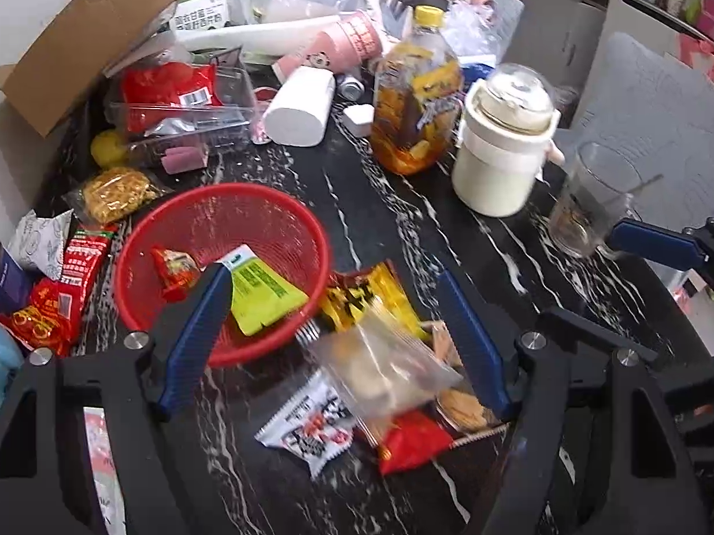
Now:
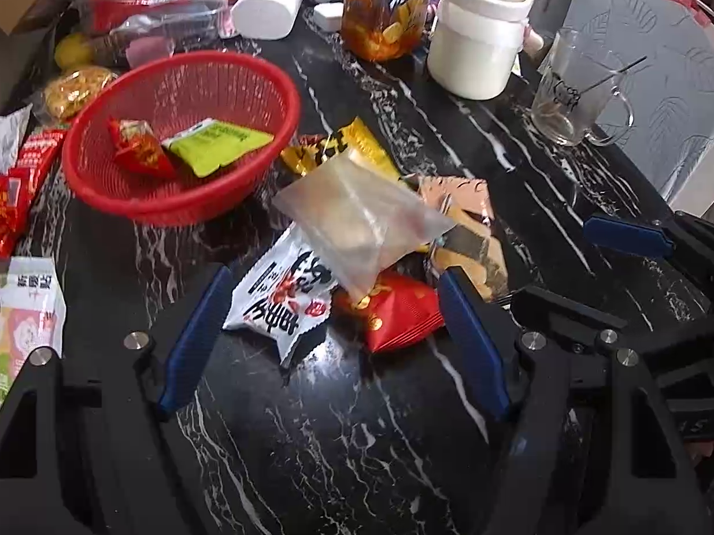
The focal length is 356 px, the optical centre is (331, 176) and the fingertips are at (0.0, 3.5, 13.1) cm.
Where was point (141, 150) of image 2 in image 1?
[187, 287]
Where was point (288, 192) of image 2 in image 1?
[319, 342]
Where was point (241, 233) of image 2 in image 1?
[278, 363]
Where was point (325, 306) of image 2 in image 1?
[347, 436]
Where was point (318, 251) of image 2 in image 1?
[343, 397]
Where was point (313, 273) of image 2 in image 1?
[339, 414]
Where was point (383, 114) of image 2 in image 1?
[407, 240]
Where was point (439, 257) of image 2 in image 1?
[444, 398]
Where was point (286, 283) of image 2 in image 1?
[317, 421]
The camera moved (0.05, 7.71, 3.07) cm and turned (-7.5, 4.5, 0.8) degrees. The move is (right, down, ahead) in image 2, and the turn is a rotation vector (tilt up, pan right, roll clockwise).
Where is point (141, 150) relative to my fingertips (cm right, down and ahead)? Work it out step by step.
Match in image 1: (187, 287)
Lens distortion: too large to triangulate
Estimated depth ≈ 23.3 cm
Right of the camera ≈ -13.8 cm
Down from the camera ≈ -1.9 cm
Offset = (right, down, depth) - fingertips = (-13.8, -1.9, 23.3) - (0.0, 3.5, 13.1) = (-13.8, -5.4, 10.2) cm
Between the fingers? no
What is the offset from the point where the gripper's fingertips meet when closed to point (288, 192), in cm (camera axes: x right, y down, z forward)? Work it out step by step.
Match in image 1: (319, 342)
Lens distortion: too large to triangulate
Estimated depth ≈ 21.0 cm
Right of the camera = (x - centre x) · depth / focal length = (288 - 331) · 21.0 / 356 = -2.5 cm
Down from the camera = (y - centre y) · depth / focal length = (192 - 176) · 21.0 / 356 = 0.9 cm
Offset = (right, down, depth) - fingertips = (-2.5, 0.9, 21.0) - (0.0, 3.5, 13.1) = (-2.5, -2.6, 7.9) cm
Between the fingers? no
